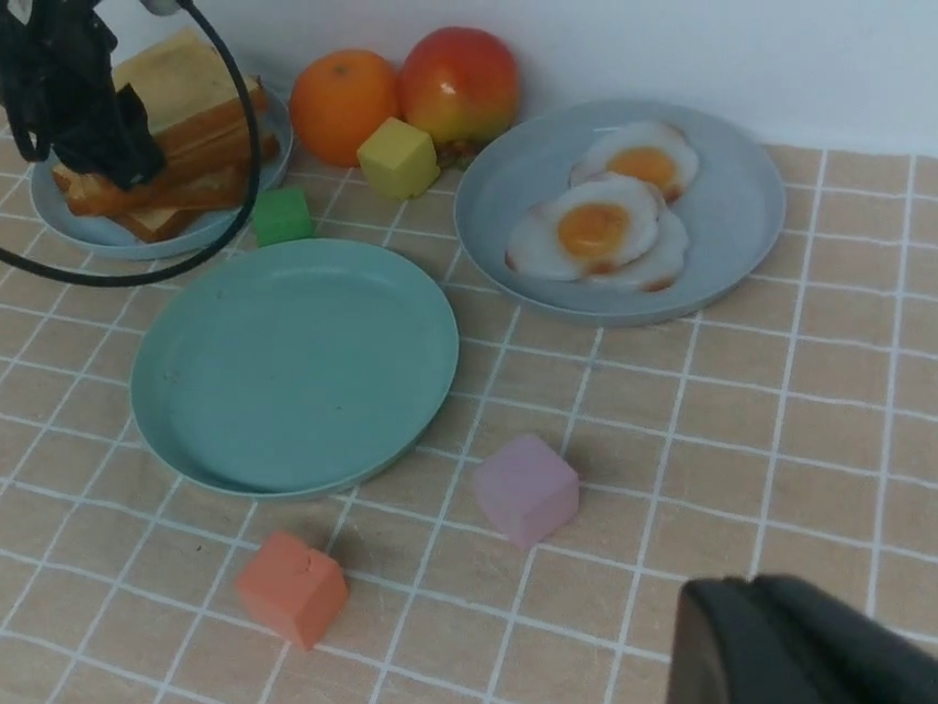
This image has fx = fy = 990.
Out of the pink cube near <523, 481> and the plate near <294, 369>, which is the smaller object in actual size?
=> the pink cube
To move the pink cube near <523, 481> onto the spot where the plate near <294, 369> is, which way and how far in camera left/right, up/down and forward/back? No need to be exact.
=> left 112 millimetres, up 57 millimetres and forward 109 millimetres
